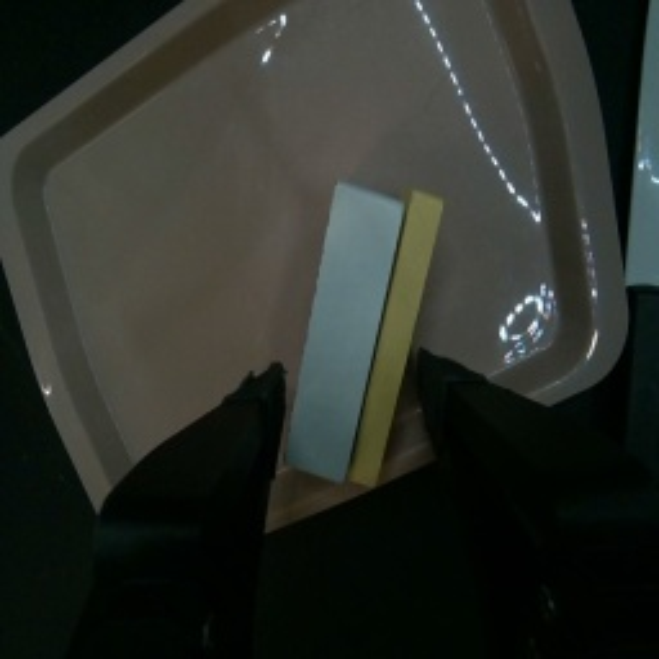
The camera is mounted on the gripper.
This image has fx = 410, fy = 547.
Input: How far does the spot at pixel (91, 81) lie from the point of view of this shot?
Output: 14.8 cm
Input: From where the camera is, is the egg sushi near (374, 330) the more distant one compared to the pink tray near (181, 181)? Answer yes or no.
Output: no
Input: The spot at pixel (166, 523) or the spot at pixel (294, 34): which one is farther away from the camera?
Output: the spot at pixel (294, 34)
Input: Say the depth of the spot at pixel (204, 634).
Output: 6.9 cm
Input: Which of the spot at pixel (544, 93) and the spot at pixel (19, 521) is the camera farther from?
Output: the spot at pixel (19, 521)
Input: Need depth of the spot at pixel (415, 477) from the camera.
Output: 15.8 cm
